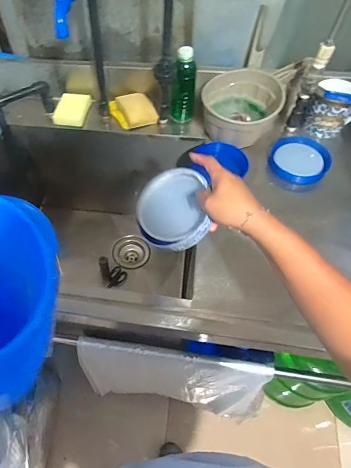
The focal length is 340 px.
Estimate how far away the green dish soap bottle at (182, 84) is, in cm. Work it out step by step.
Endpoints: (187, 45), (181, 123)
Physical size ≈ 18.7 cm
Size in the image = sqrt((187 - 181)^2 + (123 - 45)^2) = 78 px
Depth = focal length * physical size / size in the image = 340 * 18.7 / 78 = 81.5 cm
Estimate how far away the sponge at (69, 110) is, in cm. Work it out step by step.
Endpoints: (53, 110), (89, 110)
Physical size ≈ 9.3 cm
Size in the image = 89 - 53 = 36 px
Depth = focal length * physical size / size in the image = 340 * 9.3 / 36 = 87.8 cm
